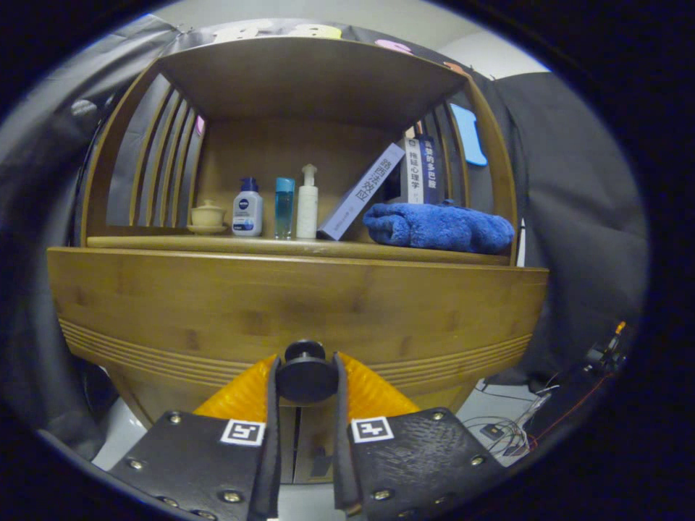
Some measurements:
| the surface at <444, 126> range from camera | 39.3 centimetres |
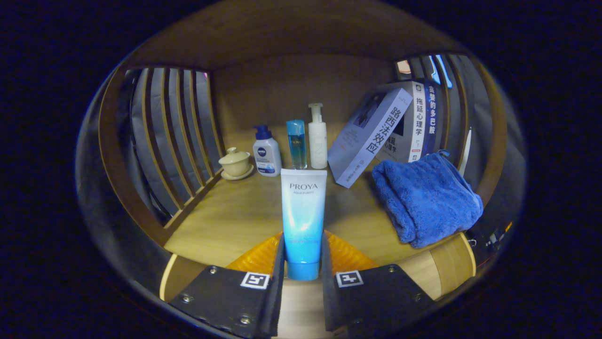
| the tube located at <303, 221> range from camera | 12.1 centimetres |
